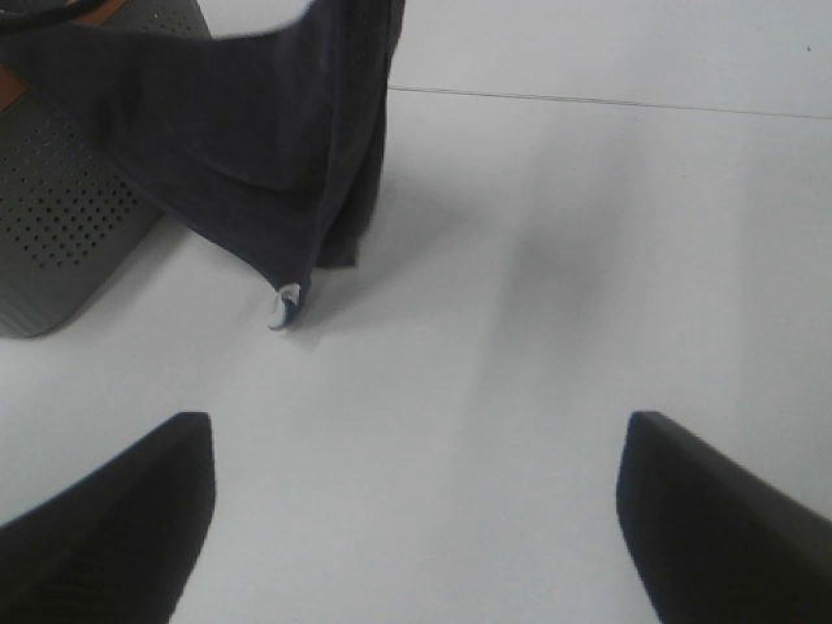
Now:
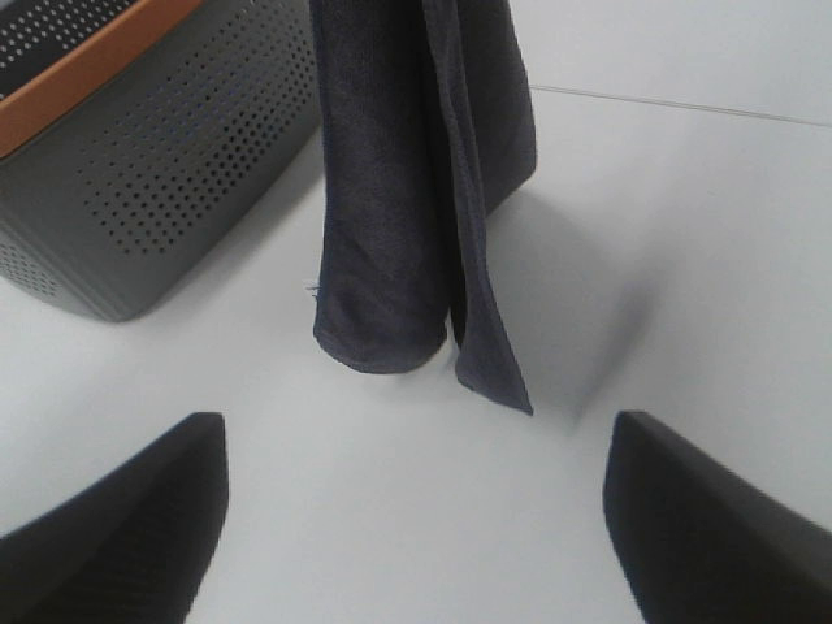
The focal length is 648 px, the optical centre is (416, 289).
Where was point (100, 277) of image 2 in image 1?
[16, 292]
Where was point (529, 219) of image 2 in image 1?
[426, 210]
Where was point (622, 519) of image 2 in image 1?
on the gripper
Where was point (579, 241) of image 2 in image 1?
[470, 226]
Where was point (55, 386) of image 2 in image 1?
out of view
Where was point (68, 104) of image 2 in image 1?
out of view
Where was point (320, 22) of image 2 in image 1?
moved
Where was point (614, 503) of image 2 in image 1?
on the gripper
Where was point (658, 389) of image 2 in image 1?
[544, 343]
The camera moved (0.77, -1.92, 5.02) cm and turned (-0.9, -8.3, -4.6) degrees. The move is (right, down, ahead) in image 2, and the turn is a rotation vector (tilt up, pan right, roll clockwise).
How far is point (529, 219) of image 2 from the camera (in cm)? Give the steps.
Match in image 1: (426, 210)
Lens distortion: small
Corrected for the turn = (426, 210) rotated by (0.9, 8.3, 4.6) degrees = (528, 203)
Parallax in y = 203 - 219 = -16 px
Pixels from centre = 203 - 289 = -86 px
Depth = (focal length * move down - pixels from centre * move ahead) / parallax = (648 * (-1.92) - (-86) * 5.02) / (-16) = (-1244.16 - (-431.72)) / (-16) = -812.44 / (-16) = 50.8 cm
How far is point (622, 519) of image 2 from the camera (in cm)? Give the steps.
Match in image 1: it moves with the camera, so can't triangulate
Estimated depth: about 11.3 cm
